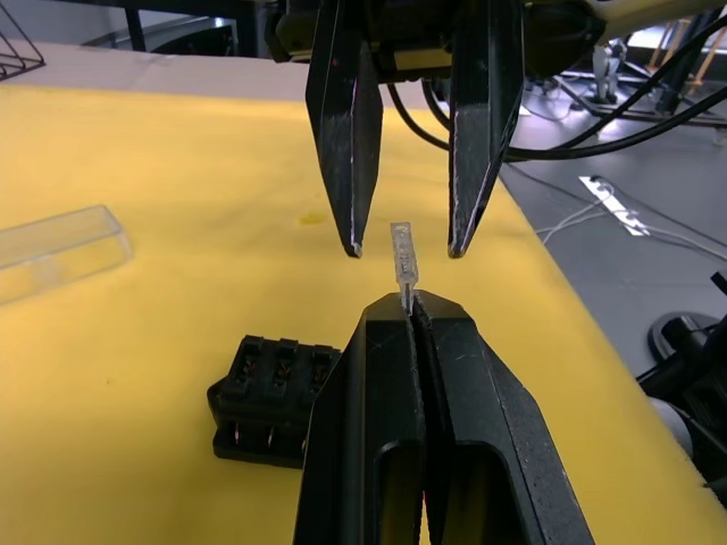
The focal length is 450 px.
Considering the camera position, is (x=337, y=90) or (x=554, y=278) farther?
(x=554, y=278)

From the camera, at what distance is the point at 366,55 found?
12.0 cm

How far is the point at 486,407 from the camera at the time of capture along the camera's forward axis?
6.2cm

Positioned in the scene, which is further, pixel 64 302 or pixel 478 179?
pixel 64 302

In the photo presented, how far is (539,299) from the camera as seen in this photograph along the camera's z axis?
0.265 meters

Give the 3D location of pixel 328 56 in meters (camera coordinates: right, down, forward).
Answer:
(-0.009, -0.054, 0.114)

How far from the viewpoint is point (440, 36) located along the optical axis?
122 millimetres

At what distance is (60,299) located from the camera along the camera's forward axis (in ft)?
0.755

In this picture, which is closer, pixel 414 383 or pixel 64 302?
pixel 414 383

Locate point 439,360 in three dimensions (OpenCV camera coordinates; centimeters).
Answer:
(1.1, 1.4, 6.8)

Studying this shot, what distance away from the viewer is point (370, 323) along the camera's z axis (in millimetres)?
75

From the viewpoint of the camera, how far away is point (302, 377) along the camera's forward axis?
175mm

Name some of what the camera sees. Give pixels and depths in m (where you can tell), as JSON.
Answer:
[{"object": "small pale grey fuse", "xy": [402, 252], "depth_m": 0.094}, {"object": "clear cover", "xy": [56, 243]}]

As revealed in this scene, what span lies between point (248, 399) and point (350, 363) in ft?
0.358

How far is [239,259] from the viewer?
268 mm

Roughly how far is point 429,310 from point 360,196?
39 mm
